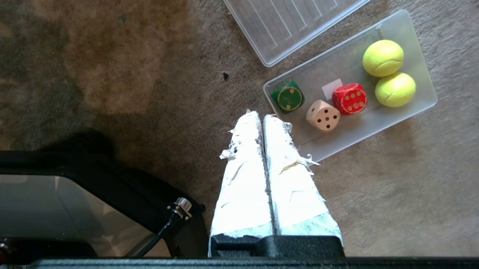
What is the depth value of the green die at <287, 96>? The depth is 445 mm.
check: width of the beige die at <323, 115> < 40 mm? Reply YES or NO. NO
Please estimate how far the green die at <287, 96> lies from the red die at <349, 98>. ~117 mm
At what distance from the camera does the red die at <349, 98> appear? Somewhere near 447 mm.
